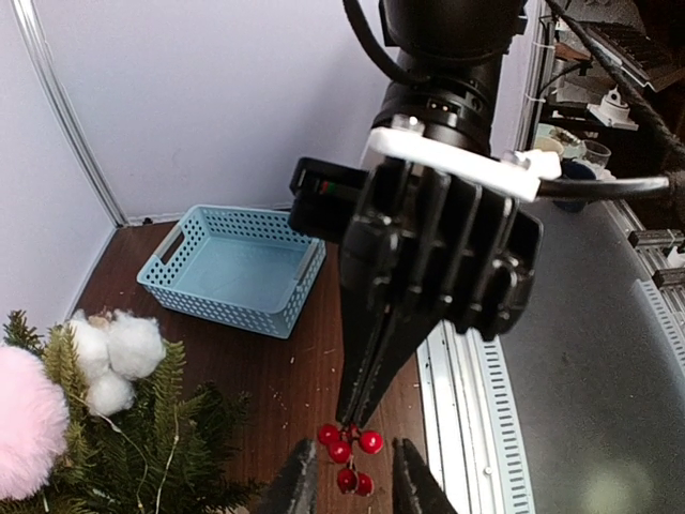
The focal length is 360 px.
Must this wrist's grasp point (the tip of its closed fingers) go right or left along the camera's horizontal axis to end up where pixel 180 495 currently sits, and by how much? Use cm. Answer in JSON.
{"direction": "left", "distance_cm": 10.4}

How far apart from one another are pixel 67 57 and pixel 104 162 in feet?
0.92

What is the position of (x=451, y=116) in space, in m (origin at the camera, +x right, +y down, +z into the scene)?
(0.043, -0.065, 0.141)

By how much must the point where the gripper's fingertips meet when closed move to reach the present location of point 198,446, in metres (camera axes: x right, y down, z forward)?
(-0.088, 0.047, 0.081)

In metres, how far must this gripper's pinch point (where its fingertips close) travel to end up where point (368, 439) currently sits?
0.04

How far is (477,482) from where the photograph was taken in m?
0.37

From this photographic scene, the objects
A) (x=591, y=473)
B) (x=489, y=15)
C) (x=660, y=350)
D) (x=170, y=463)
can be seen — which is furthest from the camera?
(x=660, y=350)

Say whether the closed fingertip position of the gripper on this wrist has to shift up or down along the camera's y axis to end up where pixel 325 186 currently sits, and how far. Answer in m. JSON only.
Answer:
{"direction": "up", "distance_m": 0.086}

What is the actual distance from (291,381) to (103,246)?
634 millimetres

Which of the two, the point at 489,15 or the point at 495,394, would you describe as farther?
the point at 495,394

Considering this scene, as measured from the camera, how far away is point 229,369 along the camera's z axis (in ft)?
1.69

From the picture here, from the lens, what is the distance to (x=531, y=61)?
55.7 cm

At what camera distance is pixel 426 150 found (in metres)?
0.07

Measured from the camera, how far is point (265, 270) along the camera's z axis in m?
0.64

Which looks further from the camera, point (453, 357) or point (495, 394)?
point (453, 357)

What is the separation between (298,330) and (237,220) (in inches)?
10.32

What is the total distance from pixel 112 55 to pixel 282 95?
0.39 metres

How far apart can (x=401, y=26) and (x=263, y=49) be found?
0.58 metres

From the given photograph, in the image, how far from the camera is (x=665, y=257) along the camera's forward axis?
0.57 metres

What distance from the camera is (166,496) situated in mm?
163

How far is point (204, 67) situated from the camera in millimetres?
590

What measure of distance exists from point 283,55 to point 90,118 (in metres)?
0.49

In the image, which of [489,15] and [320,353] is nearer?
[489,15]

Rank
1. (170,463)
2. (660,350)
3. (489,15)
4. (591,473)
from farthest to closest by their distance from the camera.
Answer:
(660,350)
(591,473)
(170,463)
(489,15)

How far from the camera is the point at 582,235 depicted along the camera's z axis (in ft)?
2.09

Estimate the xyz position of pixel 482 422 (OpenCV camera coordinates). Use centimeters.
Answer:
(17.2, 20.3, 42.5)

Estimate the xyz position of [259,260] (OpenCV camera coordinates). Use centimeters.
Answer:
(-17.4, -1.5, 66.3)
